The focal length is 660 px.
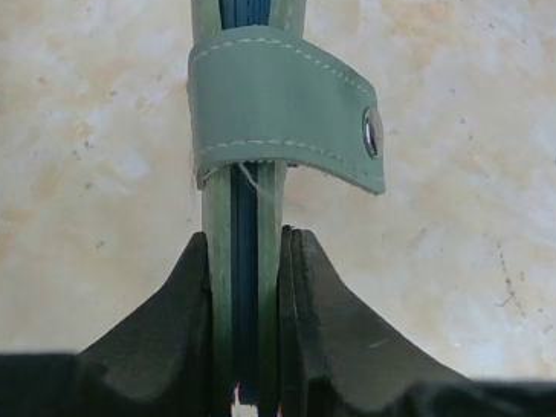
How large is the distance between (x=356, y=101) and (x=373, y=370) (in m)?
0.053

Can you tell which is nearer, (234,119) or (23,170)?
(234,119)

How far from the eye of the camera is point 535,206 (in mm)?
308

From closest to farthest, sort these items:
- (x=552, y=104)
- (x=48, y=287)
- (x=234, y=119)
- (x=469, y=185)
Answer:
(x=234, y=119) < (x=48, y=287) < (x=469, y=185) < (x=552, y=104)

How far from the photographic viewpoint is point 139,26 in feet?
1.009

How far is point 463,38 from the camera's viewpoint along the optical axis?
0.344 m

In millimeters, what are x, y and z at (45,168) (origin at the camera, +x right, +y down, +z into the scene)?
(-96, -16, 268)

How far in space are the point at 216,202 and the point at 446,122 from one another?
231 mm

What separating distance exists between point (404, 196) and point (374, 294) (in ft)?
0.161

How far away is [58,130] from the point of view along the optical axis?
27.7 cm

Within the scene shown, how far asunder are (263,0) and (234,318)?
5.5 centimetres

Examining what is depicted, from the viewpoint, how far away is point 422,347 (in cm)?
26.9

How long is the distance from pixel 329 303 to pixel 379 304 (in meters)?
0.169

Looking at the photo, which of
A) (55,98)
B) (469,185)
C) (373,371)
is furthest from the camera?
(469,185)

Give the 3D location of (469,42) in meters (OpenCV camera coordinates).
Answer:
(0.101, -0.088, 0.344)

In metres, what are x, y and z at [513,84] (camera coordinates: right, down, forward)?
(0.121, -0.064, 0.338)

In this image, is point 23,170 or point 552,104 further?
point 552,104

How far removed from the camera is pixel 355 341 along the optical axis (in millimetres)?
93

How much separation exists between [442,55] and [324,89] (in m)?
0.244

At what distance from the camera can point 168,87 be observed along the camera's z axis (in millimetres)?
296

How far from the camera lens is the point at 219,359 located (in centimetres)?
10.9

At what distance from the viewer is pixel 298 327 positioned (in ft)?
0.327

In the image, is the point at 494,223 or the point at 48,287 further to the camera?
the point at 494,223
